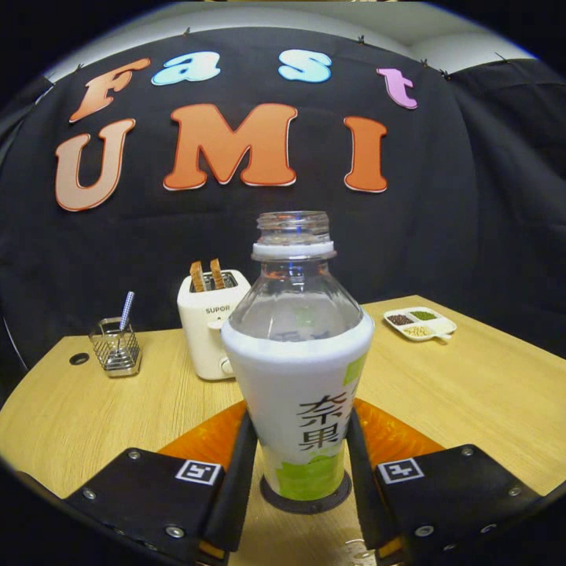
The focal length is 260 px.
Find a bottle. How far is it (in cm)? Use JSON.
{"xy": [297, 328], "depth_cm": 8.6}
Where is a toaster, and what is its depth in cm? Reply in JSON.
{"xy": [206, 307], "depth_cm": 33.0}
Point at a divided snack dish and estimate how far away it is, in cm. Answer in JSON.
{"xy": [419, 323], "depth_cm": 55.2}
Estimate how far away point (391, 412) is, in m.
0.30
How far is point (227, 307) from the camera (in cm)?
33.8
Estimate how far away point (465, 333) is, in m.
0.50
